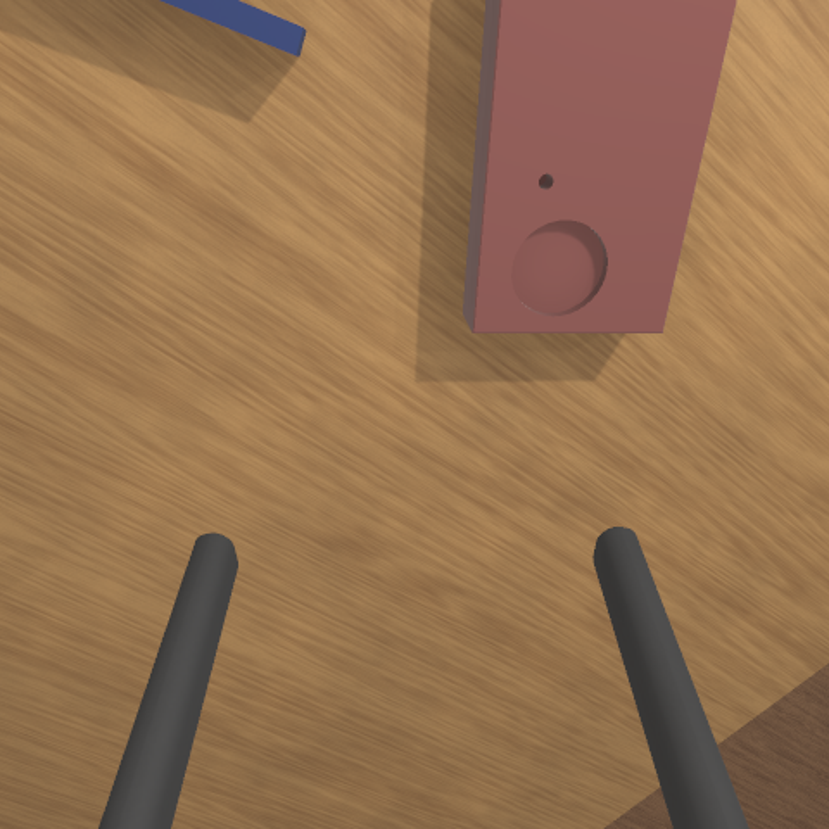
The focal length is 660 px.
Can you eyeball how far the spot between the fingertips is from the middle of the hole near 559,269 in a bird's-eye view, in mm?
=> about 67 millimetres
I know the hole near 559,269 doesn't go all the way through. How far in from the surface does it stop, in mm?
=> about 4 millimetres
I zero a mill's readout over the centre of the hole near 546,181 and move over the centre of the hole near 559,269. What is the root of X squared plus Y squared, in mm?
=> about 31 millimetres
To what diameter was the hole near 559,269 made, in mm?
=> about 35 millimetres
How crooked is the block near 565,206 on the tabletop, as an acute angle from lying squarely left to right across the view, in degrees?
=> about 88°
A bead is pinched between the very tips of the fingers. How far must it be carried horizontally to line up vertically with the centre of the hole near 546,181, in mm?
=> about 76 millimetres
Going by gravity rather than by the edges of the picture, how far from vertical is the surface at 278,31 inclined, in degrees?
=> about 90°
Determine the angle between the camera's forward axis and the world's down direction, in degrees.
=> about 28°
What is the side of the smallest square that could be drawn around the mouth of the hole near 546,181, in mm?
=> about 5 millimetres
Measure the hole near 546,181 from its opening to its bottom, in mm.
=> about 9 millimetres
